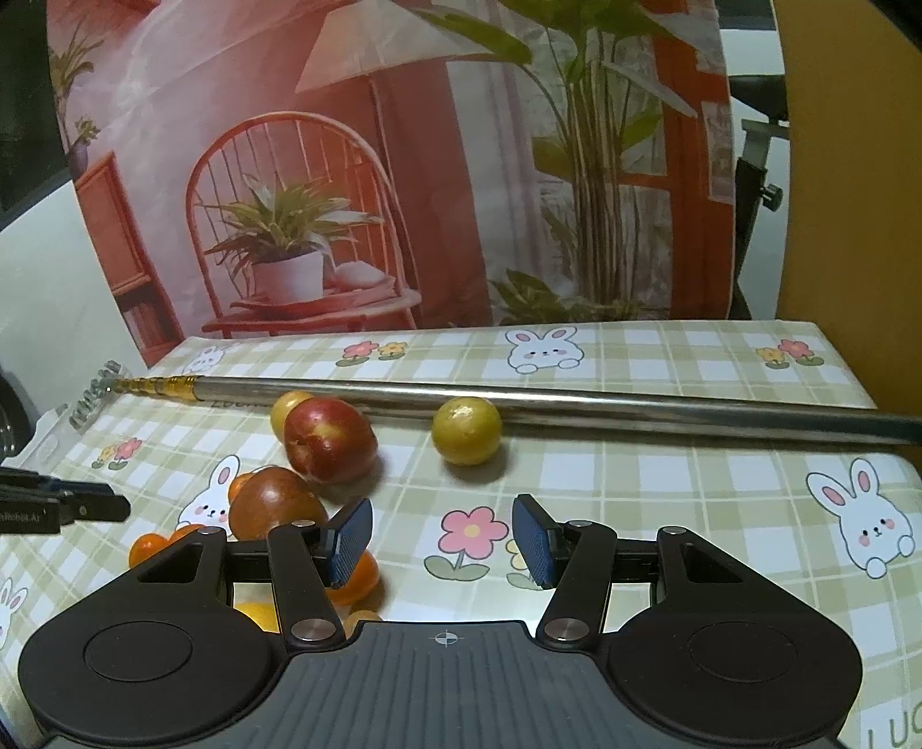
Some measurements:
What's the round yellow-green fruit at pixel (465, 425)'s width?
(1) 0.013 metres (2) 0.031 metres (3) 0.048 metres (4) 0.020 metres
(3)
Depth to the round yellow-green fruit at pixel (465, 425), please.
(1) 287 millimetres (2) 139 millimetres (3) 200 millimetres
(1)
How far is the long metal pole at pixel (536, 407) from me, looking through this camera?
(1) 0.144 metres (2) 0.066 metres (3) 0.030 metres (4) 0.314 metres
(4)
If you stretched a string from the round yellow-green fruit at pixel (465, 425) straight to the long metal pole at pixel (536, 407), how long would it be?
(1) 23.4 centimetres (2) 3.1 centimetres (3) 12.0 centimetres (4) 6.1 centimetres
(4)
